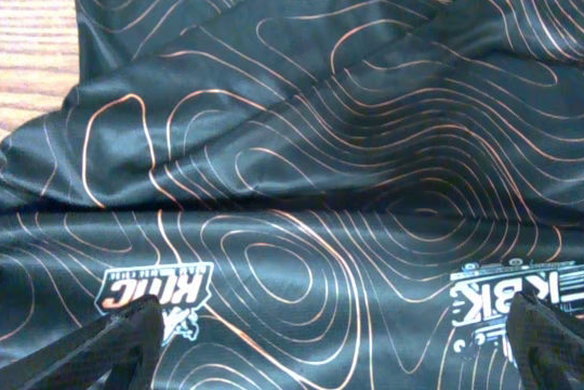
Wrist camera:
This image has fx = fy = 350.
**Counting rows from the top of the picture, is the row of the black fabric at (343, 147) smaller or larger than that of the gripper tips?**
smaller

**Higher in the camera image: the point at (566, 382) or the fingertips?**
the fingertips

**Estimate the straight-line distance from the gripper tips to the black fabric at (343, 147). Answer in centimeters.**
16.1

